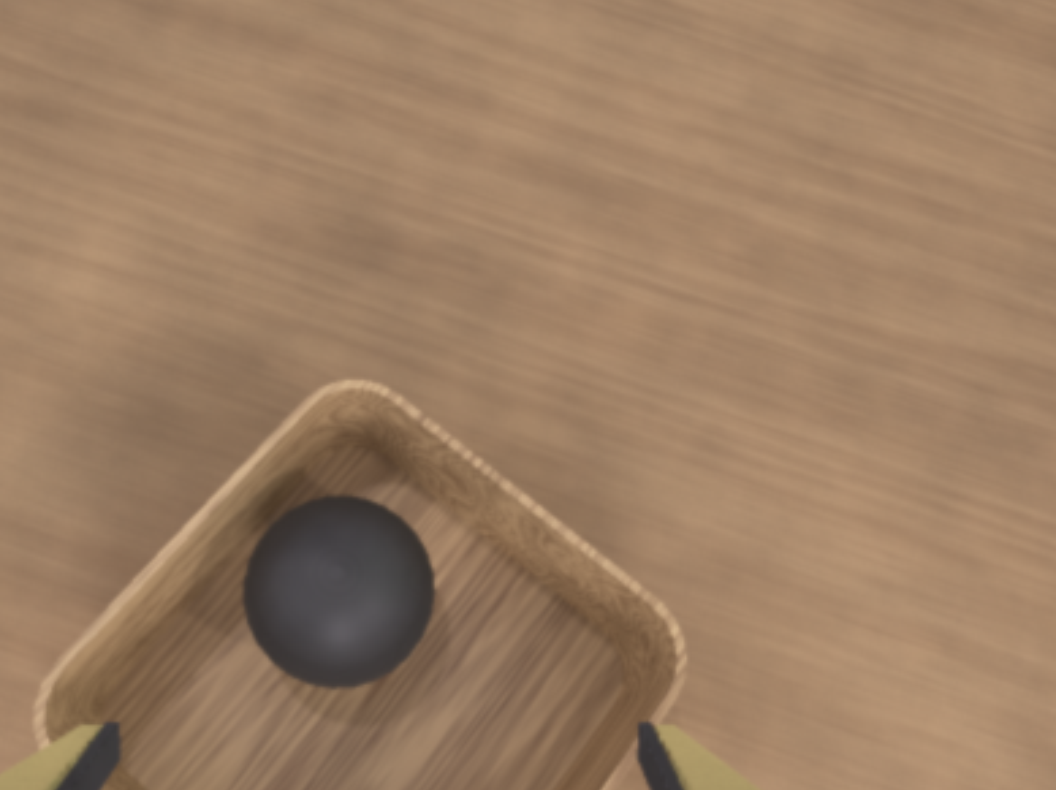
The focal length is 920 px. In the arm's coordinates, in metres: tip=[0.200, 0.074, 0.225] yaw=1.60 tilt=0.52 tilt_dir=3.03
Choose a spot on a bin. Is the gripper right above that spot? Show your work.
Bin: at (389, 777)
Spot straight below the gripper: (370, 746)
Offset right in the image ≈ 0.006 m
Offset up in the image ≈ -0.010 m
Image right, in the arm's axes = (cos(yaw), sin(yaw)) = (cos(1.60), sin(1.60)) = (-0.029, 1.000)
Image up, in the arm's axes = (-sin(yaw), cos(yaw)) = (-1.000, -0.029)
Move = offset right * image right + offset up * image up = 0.006 * (-0.029, 1.000) + (-0.010) * (-1.000, -0.029) = (0.010, 0.006) m
Target = tip + move = (0.200, 0.074) + (0.010, 0.006) = (0.210, 0.080) m
Distance to move = sqrt(0.010^2 + 0.006^2) = 0.012 m
Lined up (within 0.02 m)? 0.012 < 0.02, so yes
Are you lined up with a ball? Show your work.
Ball: at (337, 593)
Spot straight below the gripper: (370, 746)
Offset right in the image ≈ -0.011 m
Offset up in the image ≈ 0.040 m
Image right, in the arm's axes = (cos(yaw), sin(yaw)) = (cos(1.60), sin(1.60)) = (-0.029, 1.000)
Image up, in the arm's axes = (-sin(yaw), cos(yaw)) = (-1.000, -0.029)
Move = offset right * image right + offset up * image up = -0.011 * (-0.029, 1.000) + 0.040 * (-1.000, -0.029) = (-0.040, -0.012) m
Target = tip + move = (0.200, 0.074) + (-0.040, -0.012) = (0.160, 0.062) m
Distance to move = sqrt((-0.040)^2 + (-0.012)^2) = 0.042 m
Lined up (within 0.02 m)? 0.042 >= 0.02, so no
